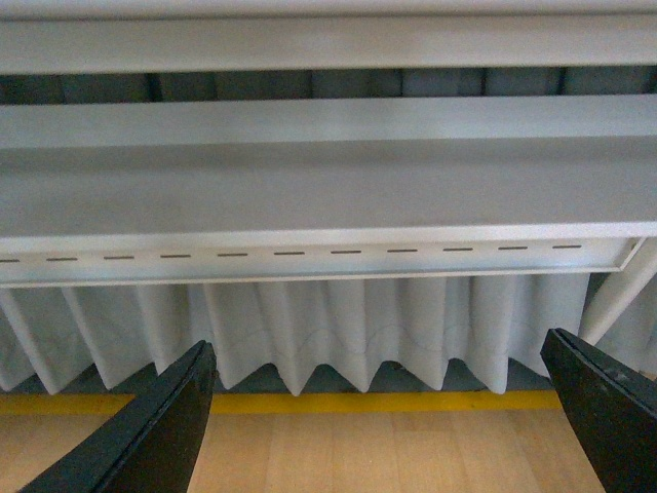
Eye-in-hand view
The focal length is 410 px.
1. Can you tell if point (x=166, y=432) is more than 33 mm away from the camera? Yes or no?
Yes
2. Can you tell if point (x=228, y=302) is more than 410 mm away from the camera? Yes or no?
Yes
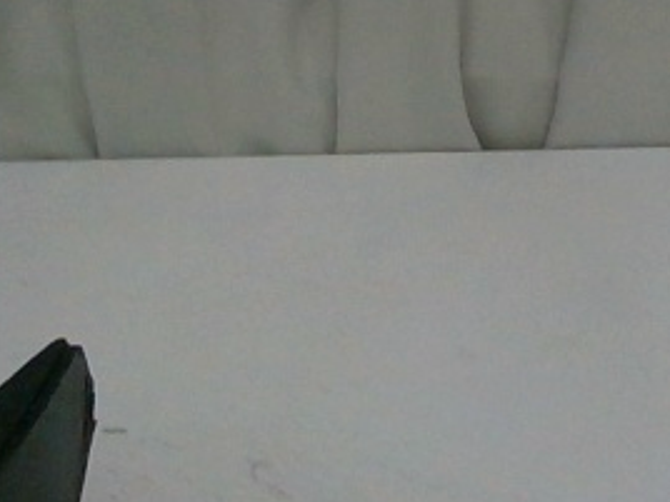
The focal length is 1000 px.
3. Can you tell if point (x=576, y=348) is more than 200 mm away from the camera? Yes or no?
Yes
4. Can you tell if point (x=411, y=430) is more than 570 mm away from the camera? Yes or no?
No
